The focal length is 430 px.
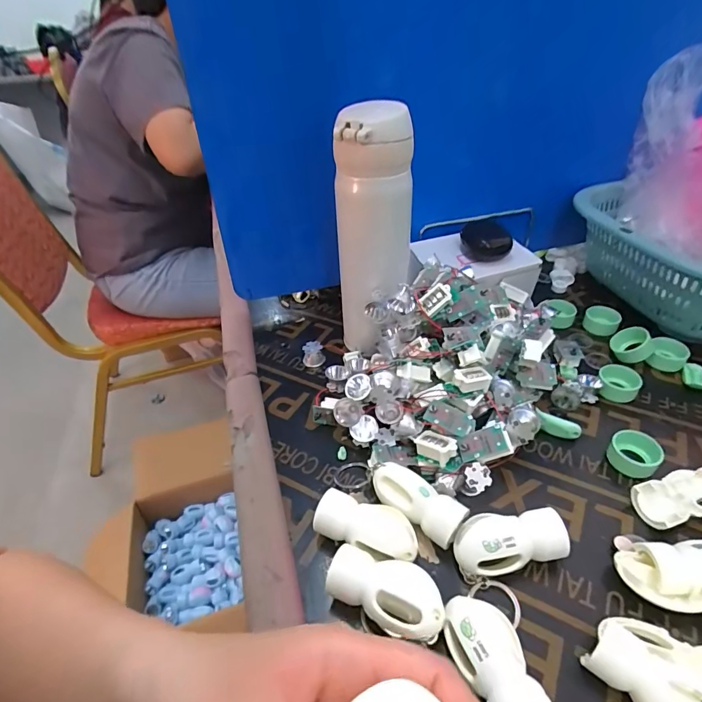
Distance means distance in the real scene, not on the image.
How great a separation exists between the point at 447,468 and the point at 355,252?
20.3cm

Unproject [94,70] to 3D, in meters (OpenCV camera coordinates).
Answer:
(-0.489, -0.537, 0.824)

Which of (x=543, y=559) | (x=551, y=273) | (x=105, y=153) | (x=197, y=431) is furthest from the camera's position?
(x=197, y=431)

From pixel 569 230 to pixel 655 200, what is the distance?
102 millimetres

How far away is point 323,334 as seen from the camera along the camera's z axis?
475 mm

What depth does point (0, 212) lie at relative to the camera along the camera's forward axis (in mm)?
897

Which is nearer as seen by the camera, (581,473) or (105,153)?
(581,473)

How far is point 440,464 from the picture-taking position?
12.09 inches

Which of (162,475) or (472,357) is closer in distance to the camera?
(472,357)

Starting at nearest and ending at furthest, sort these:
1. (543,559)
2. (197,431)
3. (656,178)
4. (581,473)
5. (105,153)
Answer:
1. (543,559)
2. (581,473)
3. (656,178)
4. (105,153)
5. (197,431)

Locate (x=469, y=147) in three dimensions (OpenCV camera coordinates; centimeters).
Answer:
(13.4, -23.1, 48.9)

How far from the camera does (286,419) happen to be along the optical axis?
0.38 metres

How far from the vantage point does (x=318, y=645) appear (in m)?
0.15

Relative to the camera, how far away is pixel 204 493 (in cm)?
101.0

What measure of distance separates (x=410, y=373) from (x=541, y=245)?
1.109ft

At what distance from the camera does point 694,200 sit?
43.4cm

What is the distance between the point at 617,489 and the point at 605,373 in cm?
11.4

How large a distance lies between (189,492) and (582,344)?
0.90 m

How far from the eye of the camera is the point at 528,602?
258 mm

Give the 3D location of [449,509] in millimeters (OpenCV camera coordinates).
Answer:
(64, 103, 278)

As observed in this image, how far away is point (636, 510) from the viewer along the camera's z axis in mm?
291

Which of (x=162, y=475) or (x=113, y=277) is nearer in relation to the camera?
(x=113, y=277)

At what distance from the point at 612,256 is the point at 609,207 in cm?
9.0
